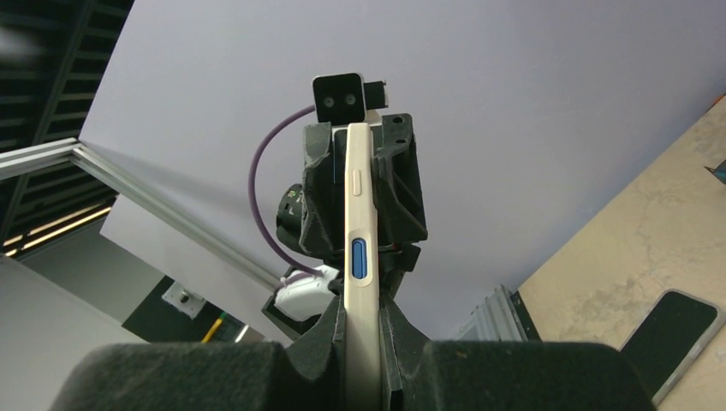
What is the depth value of the spot at pixel (x=51, y=260)? about 294.3 centimeters
What is the depth value of the spot at pixel (x=298, y=100)? about 70.5 centimeters
What is the depth value of the spot at pixel (x=104, y=109)? about 75.0 centimeters
What is the depth value of the spot at pixel (x=459, y=278)? about 81.4 centimeters
